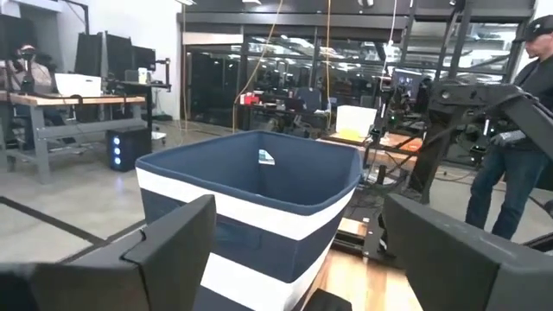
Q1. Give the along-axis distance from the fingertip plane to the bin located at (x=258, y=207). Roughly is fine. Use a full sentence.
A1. Measured along the approach axis, the fingertips are short of the bin located at (x=258, y=207) by 19 cm.

